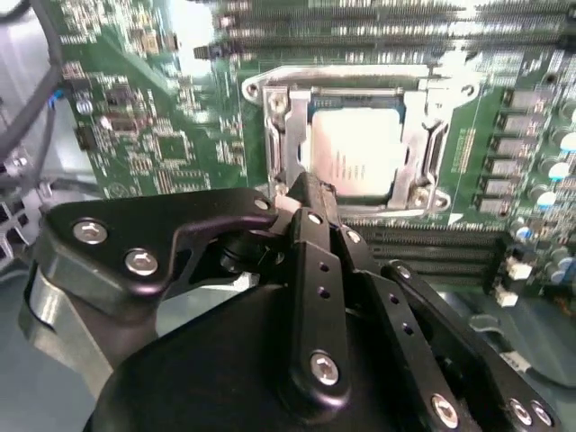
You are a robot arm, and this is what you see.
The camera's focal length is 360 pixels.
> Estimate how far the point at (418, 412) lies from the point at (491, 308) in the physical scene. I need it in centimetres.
17.6
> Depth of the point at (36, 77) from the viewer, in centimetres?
19.1
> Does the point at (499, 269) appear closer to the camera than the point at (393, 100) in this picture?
no
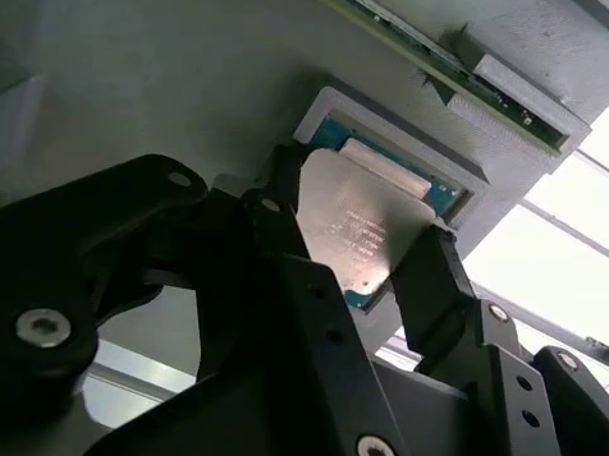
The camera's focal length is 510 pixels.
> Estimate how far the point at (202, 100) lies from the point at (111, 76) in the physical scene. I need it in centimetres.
2.6
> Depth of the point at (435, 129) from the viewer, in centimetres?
14.8
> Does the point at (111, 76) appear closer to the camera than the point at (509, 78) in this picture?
no
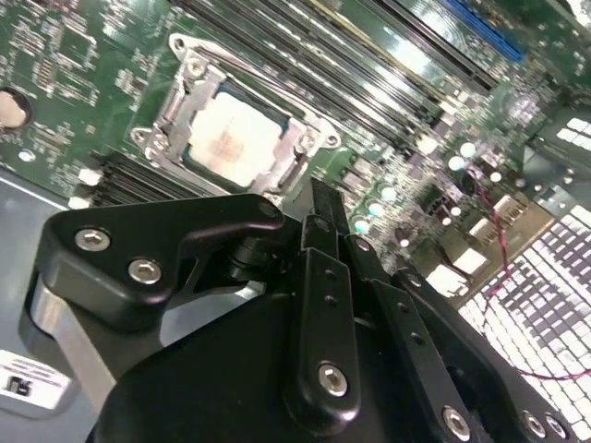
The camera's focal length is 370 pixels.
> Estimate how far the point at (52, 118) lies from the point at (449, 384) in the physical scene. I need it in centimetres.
23.2
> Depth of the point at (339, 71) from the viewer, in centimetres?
19.0
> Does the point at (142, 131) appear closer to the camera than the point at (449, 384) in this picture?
no
